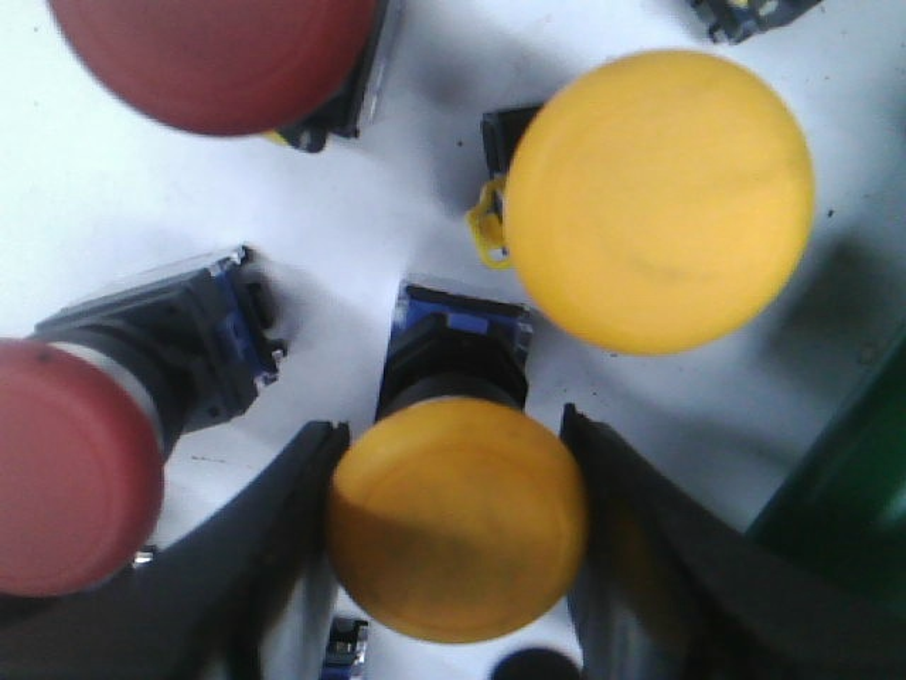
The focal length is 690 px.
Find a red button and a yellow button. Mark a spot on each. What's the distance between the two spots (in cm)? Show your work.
Red button: at (213, 67), depth: about 8.0 cm
Yellow button: at (661, 183), depth: about 8.4 cm
Gap across the image: about 5.4 cm
Depth gap = 8.4 - 8.0 = 0.4 cm
Straight-line distance = sqrt(gap across the image^2 + depth gap^2) = sqrt(5.4^2 + 0.4^2) = 5.4 cm
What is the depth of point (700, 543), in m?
0.080
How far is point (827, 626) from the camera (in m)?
0.063
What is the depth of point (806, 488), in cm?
11.2
